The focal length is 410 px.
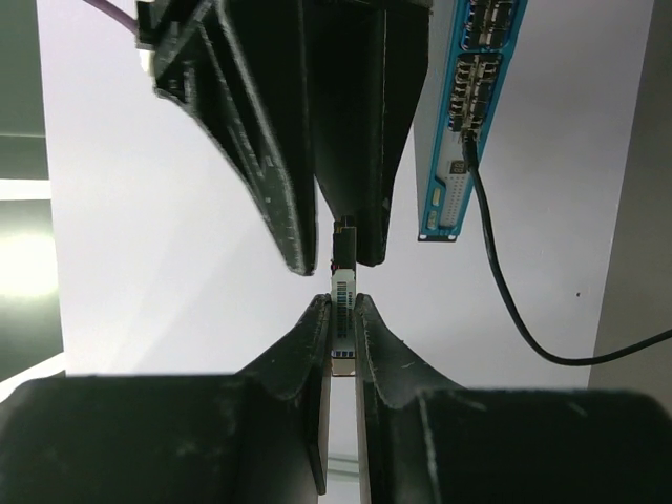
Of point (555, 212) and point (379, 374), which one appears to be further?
point (555, 212)

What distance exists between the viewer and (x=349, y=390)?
0.721 m

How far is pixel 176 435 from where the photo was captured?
0.032 metres

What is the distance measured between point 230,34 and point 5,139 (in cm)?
105.5

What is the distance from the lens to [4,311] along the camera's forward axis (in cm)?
97.2

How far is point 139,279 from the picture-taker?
736 millimetres

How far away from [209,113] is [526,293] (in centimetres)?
61.7

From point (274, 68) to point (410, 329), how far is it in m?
0.620

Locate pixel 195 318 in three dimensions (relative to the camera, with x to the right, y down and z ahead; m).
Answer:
(-0.260, 0.118, 0.732)

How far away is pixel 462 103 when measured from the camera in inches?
11.76

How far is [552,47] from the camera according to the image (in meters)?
0.580

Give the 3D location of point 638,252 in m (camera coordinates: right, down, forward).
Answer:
(0.399, 0.000, 0.544)

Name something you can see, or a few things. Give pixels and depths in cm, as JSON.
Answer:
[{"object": "switch port", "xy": [473, 79], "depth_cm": 28.1}, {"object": "small module", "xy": [343, 293], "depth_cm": 13.1}]

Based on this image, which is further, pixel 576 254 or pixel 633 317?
pixel 576 254

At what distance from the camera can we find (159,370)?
0.767m

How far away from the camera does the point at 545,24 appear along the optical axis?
57.6 centimetres

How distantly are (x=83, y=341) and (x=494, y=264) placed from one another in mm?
790

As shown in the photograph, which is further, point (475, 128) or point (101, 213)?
point (101, 213)
